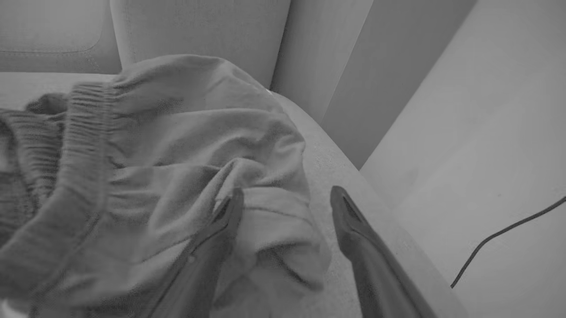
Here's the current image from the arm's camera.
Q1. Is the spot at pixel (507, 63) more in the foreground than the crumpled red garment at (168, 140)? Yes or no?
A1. no

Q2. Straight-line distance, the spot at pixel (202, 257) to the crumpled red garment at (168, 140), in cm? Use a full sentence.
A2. A string stretched from the spot at pixel (202, 257) to the crumpled red garment at (168, 140) would measure 7.9 cm.

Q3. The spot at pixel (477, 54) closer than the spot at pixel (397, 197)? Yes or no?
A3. yes

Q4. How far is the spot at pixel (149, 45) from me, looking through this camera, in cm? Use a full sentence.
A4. From where the picture was taken, the spot at pixel (149, 45) is about 36.5 cm away.

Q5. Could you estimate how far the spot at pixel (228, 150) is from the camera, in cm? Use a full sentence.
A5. The distance from the camera to the spot at pixel (228, 150) is 12.2 cm.

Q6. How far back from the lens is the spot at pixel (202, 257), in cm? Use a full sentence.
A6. The camera sees the spot at pixel (202, 257) at a depth of 7.0 cm.

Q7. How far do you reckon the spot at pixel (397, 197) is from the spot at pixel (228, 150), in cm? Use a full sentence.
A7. The vector from the spot at pixel (397, 197) to the spot at pixel (228, 150) has a length of 55.1 cm.

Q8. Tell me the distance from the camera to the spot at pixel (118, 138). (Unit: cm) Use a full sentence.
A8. Relative to the camera, the spot at pixel (118, 138) sits at a depth of 12.0 cm.

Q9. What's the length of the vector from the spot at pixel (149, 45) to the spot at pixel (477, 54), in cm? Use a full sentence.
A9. The distance separating the spot at pixel (149, 45) and the spot at pixel (477, 54) is roughly 58.1 cm.

